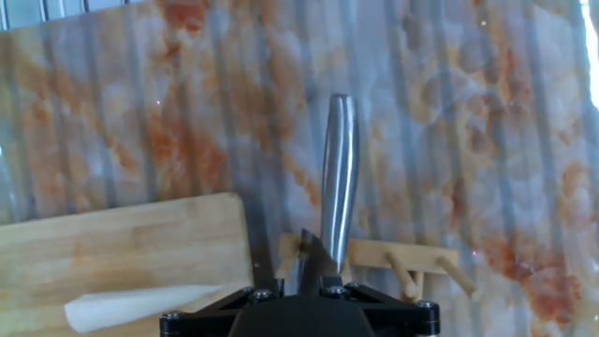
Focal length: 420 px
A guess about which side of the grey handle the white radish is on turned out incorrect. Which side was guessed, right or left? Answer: right
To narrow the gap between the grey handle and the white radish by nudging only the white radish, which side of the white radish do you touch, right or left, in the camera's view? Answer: left
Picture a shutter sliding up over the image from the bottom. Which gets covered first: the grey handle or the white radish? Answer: the white radish
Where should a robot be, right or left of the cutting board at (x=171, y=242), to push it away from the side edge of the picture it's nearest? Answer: left
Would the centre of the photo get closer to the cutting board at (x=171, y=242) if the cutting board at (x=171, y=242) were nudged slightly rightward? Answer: yes
